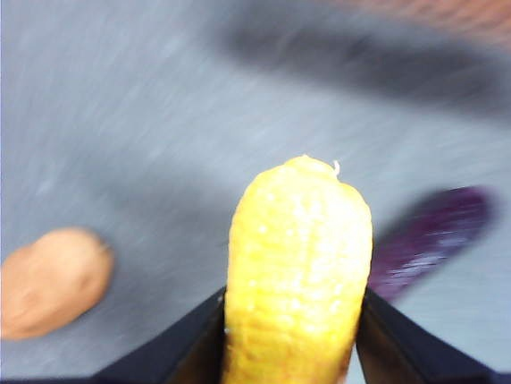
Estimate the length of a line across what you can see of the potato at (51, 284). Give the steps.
Actual size ~ 6.2 cm
Edges: (29, 243), (71, 321)
Size in the image = sqrt((71 - 29)**2 + (321 - 243)**2) = 89 px
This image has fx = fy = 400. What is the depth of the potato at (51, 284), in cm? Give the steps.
Distance = focal length * actual size / size in the image = 400 * 6.2 / 89 = 27.9 cm
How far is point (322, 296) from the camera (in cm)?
10.0
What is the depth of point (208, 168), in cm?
34.6
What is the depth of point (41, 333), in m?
0.288
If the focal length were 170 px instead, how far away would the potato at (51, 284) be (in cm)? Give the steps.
Distance = focal length * actual size / size in the image = 170 * 6.2 / 89 = 11.8 cm
